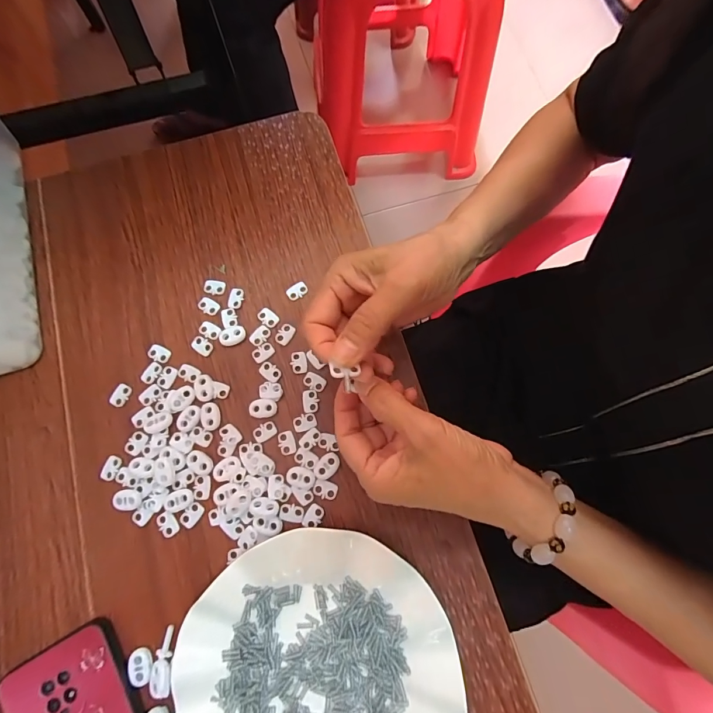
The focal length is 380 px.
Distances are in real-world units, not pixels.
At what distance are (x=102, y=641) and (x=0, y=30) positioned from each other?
1517 mm

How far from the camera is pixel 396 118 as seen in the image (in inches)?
44.24

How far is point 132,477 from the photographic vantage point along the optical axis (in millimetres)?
307

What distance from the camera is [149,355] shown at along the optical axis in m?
0.331

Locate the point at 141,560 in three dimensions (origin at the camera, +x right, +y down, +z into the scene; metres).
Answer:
(-0.164, 0.156, 0.294)

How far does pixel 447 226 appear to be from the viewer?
0.851 ft

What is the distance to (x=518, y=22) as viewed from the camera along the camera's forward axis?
47.70 inches

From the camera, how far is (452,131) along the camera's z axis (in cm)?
85.3

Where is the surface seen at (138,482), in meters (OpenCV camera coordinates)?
(-0.174, 0.100, 0.306)

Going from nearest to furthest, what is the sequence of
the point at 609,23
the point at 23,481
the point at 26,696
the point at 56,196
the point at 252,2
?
1. the point at 26,696
2. the point at 23,481
3. the point at 56,196
4. the point at 252,2
5. the point at 609,23

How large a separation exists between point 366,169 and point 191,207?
720mm

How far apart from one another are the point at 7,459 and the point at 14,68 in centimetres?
136.4

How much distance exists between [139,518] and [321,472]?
0.478ft

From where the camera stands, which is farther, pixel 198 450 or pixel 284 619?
pixel 198 450

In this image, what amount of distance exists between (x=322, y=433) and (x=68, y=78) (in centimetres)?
152.6

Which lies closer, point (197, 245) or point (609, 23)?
point (197, 245)

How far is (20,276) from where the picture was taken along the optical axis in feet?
1.116

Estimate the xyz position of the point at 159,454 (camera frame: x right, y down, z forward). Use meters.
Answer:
(-0.157, 0.079, 0.307)

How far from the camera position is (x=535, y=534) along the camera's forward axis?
217 millimetres

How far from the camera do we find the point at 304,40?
1.107 m

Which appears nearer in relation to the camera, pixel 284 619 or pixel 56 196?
pixel 284 619

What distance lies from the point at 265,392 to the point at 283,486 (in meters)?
0.077

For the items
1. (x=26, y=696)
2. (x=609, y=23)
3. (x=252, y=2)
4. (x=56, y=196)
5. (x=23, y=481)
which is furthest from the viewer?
(x=609, y=23)
